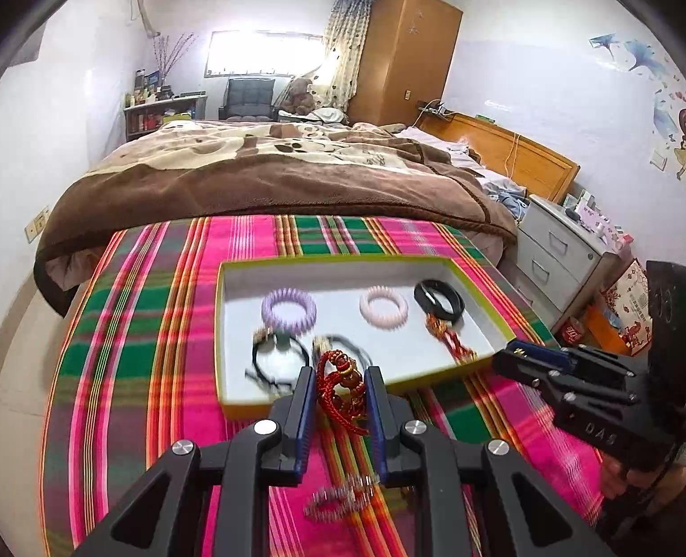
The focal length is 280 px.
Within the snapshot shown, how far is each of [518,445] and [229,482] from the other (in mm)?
251

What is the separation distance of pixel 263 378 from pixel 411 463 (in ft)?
0.509

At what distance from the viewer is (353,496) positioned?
134 mm

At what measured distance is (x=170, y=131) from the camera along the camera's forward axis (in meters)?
1.000

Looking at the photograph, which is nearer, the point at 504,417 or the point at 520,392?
the point at 504,417

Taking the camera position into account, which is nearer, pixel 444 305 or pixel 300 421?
pixel 300 421

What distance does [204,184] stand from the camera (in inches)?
24.60

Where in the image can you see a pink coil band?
[383,307]

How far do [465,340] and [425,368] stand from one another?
72mm

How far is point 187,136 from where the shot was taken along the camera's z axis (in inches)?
37.67

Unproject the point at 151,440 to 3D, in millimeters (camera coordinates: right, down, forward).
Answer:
(-136, 111, 133)

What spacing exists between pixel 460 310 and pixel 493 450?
24.0 cm

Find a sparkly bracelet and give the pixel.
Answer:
(340, 500)

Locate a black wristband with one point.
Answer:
[439,299]

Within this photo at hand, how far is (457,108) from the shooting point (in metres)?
1.800

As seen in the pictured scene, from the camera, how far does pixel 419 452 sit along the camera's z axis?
6.7 cm

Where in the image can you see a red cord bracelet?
(340, 389)

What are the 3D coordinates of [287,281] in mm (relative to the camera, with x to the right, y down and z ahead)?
(-58, 2, 284)

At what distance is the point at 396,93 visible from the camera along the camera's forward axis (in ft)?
6.210

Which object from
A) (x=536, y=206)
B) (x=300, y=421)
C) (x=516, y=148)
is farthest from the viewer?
(x=516, y=148)

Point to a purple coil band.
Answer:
(288, 309)

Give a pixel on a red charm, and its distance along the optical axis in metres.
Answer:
(448, 337), 0.263 metres
